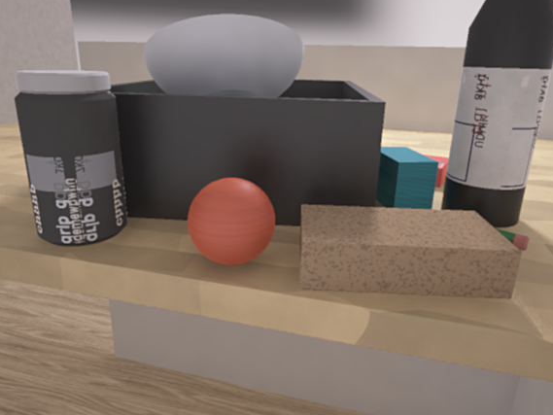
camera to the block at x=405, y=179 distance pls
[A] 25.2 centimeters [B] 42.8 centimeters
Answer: [B] 42.8 centimeters
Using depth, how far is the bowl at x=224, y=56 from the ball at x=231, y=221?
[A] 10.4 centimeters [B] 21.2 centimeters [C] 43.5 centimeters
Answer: [B] 21.2 centimeters
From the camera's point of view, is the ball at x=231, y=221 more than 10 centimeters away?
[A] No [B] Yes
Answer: [B] Yes
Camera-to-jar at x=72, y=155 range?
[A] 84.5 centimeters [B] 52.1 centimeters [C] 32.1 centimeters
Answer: [C] 32.1 centimeters
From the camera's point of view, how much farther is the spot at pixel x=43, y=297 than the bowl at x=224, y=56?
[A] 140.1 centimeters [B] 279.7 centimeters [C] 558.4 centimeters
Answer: [A] 140.1 centimeters
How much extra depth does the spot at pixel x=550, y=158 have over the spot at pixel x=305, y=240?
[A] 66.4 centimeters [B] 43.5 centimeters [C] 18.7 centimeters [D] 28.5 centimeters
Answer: [B] 43.5 centimeters
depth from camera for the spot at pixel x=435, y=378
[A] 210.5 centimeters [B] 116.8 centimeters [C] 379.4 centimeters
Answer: [B] 116.8 centimeters
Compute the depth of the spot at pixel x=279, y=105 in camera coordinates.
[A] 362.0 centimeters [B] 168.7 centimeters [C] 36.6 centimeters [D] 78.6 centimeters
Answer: [C] 36.6 centimeters
